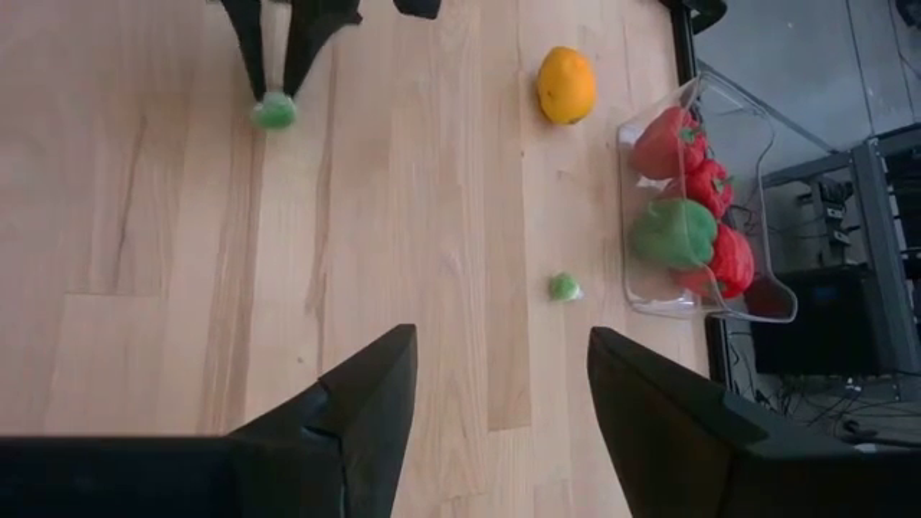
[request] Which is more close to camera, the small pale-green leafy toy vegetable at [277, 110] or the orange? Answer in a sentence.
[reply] I'd say the small pale-green leafy toy vegetable.
